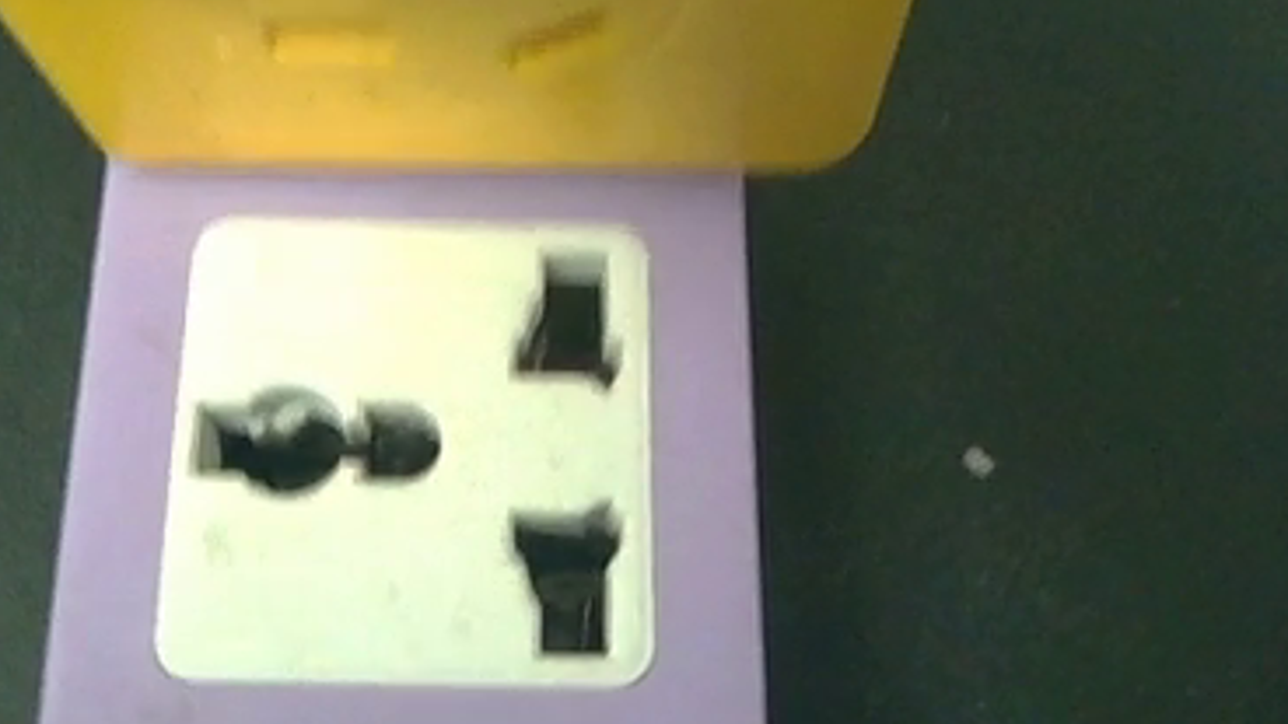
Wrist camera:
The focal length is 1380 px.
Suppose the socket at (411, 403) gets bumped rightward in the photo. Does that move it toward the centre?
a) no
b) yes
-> b)
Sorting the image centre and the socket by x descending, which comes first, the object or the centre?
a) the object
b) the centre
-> b)
